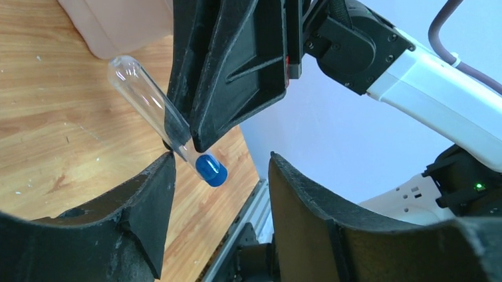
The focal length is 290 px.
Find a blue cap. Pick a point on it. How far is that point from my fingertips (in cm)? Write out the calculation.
Where the fingertips would meet: at (222, 159), depth: about 14.9 cm
Blue cap: at (213, 172), depth: about 14.2 cm
Ahead = object depth - fingertip depth = 14.2 - 14.9 = -0.7 cm
Right of the fingertips: about -0.5 cm
Down from the fingertips: about 0.6 cm
Distance = sqrt(ahead^2 + right^2 + down^2) = sqrt((-0.7)^2 + (-0.5)^2 + 0.6^2) = 1.0 cm
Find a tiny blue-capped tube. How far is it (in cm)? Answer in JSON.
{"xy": [131, 79], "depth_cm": 9.9}
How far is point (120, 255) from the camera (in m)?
0.065
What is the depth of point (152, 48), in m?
0.485
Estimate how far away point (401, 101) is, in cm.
26.2
